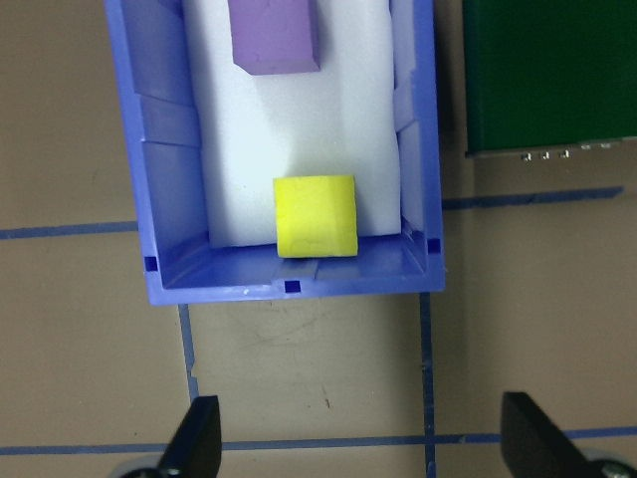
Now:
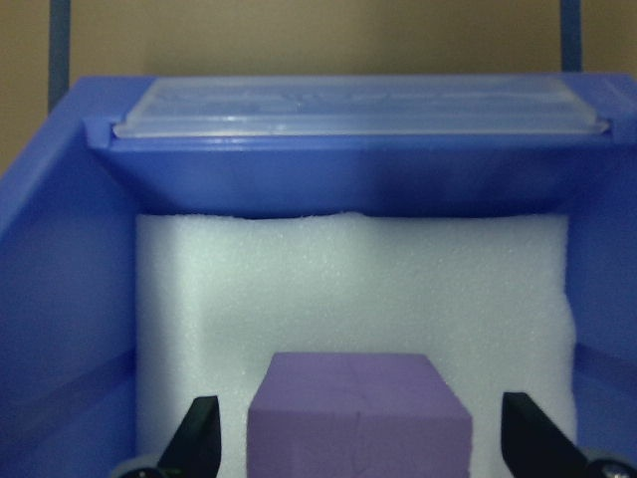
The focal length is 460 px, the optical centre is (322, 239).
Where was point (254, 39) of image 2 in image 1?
out of view
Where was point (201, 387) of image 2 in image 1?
[237, 82]
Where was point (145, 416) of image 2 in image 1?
[212, 96]
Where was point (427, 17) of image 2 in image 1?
out of view
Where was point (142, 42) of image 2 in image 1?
out of view
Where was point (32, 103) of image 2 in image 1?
out of view
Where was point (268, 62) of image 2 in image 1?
out of view
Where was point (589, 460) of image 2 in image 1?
on the gripper
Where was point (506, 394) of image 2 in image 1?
on the gripper
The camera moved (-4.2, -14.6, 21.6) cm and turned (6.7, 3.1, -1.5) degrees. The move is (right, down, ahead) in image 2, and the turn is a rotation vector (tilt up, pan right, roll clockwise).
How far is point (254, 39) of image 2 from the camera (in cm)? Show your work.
Same point in image 1: out of view, so can't triangulate
Estimated depth ≈ 21.4 cm
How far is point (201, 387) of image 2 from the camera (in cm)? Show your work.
Same point in image 1: (237, 82)
Lens distortion: small
With the camera's turn undone = (237, 82) rotated by (-6.7, -3.1, 1.5) degrees = (218, 136)
Disparity in y = 136 - 387 = -251 px
Pixels from centre = 136 - 239 = -103 px
Depth = (focal length · move down - pixels from centre · move ahead) / disparity = (460 · (-14.6) - (-103) · 21.6) / (-251) = (-6716 - (-2224.8)) / (-251) = -4491.2 / (-251) = 17.9 cm
